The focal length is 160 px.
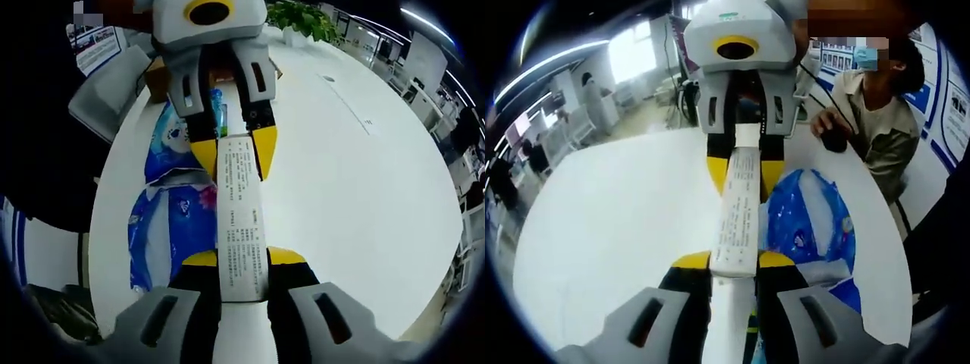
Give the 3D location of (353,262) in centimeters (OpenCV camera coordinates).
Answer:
(14.2, 10.7, 14.7)

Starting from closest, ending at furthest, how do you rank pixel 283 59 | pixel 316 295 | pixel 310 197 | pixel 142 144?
1. pixel 316 295
2. pixel 310 197
3. pixel 142 144
4. pixel 283 59

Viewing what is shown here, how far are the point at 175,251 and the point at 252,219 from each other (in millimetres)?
68

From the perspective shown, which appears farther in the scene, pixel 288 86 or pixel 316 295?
pixel 288 86

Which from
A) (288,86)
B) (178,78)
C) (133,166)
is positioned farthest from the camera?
(288,86)

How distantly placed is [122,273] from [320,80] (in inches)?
24.88

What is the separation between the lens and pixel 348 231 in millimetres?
168

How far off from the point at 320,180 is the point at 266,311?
18.2cm

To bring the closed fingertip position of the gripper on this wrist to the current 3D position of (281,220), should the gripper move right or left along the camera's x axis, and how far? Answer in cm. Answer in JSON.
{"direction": "right", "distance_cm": 3.4}

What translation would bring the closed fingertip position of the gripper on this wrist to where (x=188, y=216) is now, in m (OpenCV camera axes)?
(-0.061, -0.022, 0.008)

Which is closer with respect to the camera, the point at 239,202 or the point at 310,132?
the point at 239,202

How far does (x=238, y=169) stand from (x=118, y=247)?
0.21m

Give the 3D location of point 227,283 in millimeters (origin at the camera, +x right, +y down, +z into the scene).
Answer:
(-8, 57, 73)

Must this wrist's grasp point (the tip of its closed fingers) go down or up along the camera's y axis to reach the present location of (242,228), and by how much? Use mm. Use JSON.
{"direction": "up", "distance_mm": 26}

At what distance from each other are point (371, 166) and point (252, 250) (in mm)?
271

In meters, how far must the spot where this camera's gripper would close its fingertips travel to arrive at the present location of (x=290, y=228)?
0.07

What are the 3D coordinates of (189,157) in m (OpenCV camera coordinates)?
(-0.067, -0.027, 0.189)

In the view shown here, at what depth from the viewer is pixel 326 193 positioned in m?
0.20

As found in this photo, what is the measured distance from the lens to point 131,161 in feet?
0.76

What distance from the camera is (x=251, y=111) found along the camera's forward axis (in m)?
0.12

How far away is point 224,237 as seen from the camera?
0.09 metres

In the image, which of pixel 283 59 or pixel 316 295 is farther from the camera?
pixel 283 59

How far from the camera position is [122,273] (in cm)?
14.1

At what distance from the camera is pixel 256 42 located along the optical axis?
94mm

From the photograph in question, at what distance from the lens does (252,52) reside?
0.10 metres

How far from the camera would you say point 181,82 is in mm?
102

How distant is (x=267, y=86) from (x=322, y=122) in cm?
21.4
